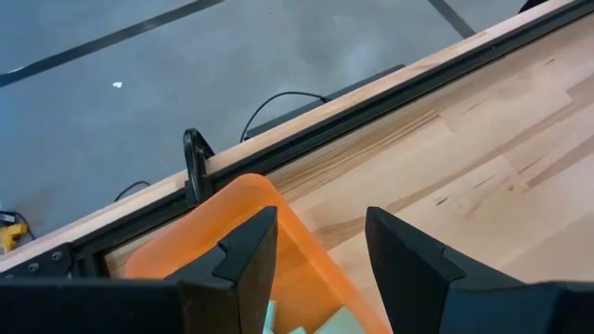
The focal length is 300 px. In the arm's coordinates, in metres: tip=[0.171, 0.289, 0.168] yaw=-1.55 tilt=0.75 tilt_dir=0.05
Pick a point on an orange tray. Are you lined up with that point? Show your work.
Orange tray: at (314, 289)
Where the gripper would land, going straight down: (316, 267)
Gap right in the image ≈ -0.002 m
Gap up in the image ≈ -0.018 m
Image right, in the arm's axes = (cos(yaw), sin(yaw)) = (cos(-1.55), sin(-1.55)) = (0.021, -1.000)
Image up, in the arm's axes = (-sin(yaw), cos(yaw)) = (1.000, 0.021)
Move = gap right × image right + gap up × image up = -0.002 × (0.021, -1.000) + (-0.018) × (1.000, 0.021) = (-0.018, 0.002) m
Target = tip + move = (0.171, 0.289) + (-0.018, 0.002) = (0.153, 0.291) m
Distance to move = √((-0.018)² + 0.002²) = 0.018 m
Lined up (within 0.02 m)? 0.018 < 0.02, so yes
